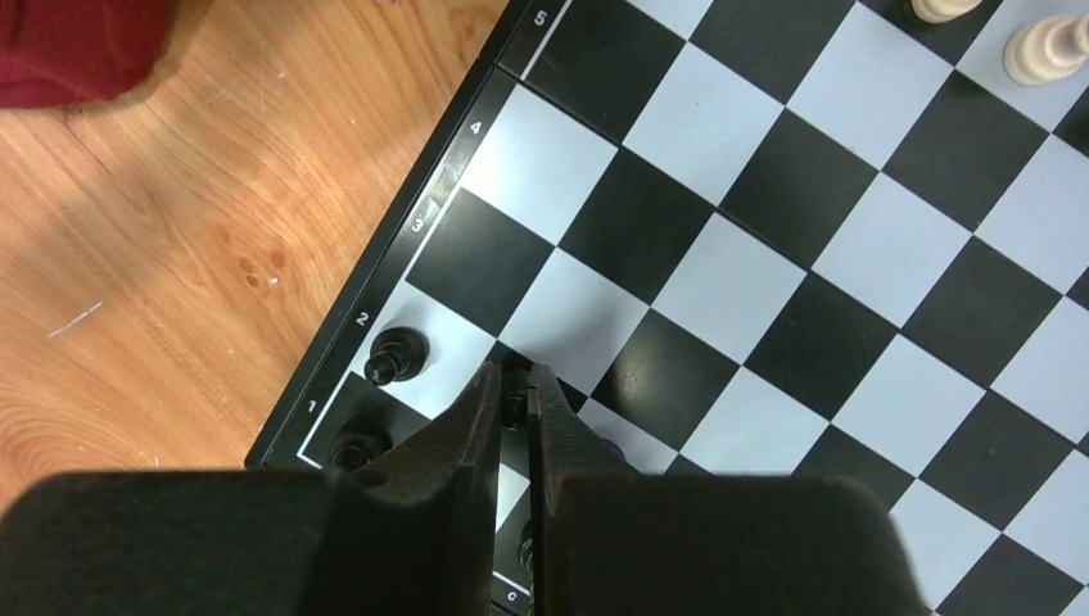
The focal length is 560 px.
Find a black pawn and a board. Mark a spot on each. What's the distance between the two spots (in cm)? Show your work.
Black pawn: at (398, 349), depth ≈ 15.5 cm
Board: at (739, 212), depth ≈ 15.2 cm
Offset across the image ≈ 10.2 cm
Depth offset = 15.5 − 15.2 = 0.3 cm
Straight-line distance = √(offset across the image² + depth offset²) = √(10.2² + 0.3²) = 10.2 cm
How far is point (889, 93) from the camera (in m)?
0.146
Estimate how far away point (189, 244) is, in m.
0.176
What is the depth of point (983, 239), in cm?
15.1
